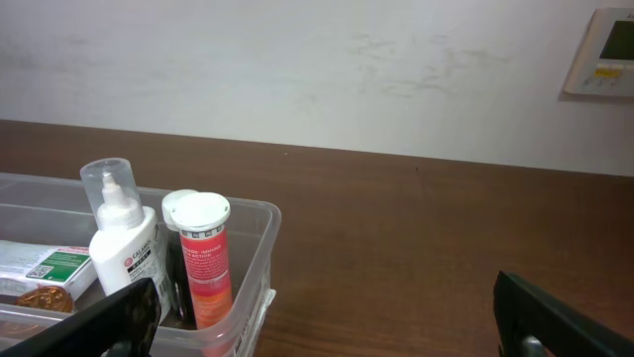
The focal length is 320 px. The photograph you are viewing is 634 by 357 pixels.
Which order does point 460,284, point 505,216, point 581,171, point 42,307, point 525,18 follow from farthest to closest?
1. point 581,171
2. point 525,18
3. point 505,216
4. point 460,284
5. point 42,307

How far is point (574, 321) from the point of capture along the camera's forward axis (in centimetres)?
6.4

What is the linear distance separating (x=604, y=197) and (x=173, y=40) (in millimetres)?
776

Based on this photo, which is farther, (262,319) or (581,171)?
(581,171)

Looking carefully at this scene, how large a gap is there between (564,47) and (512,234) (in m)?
0.320

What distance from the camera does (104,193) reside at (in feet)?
0.731

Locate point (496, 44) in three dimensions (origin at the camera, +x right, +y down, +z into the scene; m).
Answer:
(0.292, -0.214, 0.510)

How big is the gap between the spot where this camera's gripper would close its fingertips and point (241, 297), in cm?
11.4

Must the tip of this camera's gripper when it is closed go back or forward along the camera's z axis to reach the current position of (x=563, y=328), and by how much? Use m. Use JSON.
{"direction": "back", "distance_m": 0.031}

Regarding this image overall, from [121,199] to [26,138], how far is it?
58.5 cm

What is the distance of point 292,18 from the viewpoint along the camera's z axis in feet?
1.768

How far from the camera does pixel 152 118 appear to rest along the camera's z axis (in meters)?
0.664

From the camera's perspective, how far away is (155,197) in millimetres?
282

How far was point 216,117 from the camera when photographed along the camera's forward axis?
25.30 inches

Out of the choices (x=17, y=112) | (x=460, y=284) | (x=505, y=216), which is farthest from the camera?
(x=17, y=112)

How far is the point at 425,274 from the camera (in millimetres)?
343

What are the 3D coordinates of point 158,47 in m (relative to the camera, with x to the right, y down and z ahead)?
(-0.290, -0.242, 0.592)

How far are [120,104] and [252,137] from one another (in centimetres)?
28.3

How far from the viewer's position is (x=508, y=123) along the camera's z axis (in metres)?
0.567

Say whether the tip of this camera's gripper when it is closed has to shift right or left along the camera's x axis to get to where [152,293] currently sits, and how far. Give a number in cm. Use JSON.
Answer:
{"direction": "left", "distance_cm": 4.4}

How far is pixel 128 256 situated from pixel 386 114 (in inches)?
19.04

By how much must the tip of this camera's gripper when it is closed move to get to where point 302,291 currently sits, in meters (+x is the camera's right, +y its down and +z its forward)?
(-0.011, 0.077, 0.222)

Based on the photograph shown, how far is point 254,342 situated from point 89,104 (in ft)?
2.137

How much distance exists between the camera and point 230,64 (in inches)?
23.21

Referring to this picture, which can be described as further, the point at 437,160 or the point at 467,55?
the point at 437,160

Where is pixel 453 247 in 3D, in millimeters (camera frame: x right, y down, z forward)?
(167, 84, 385)

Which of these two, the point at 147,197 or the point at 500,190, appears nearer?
the point at 147,197
